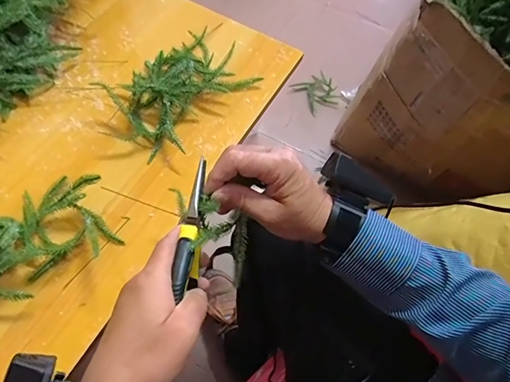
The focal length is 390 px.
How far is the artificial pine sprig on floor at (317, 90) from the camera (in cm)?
117.3
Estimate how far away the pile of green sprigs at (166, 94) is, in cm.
50.9
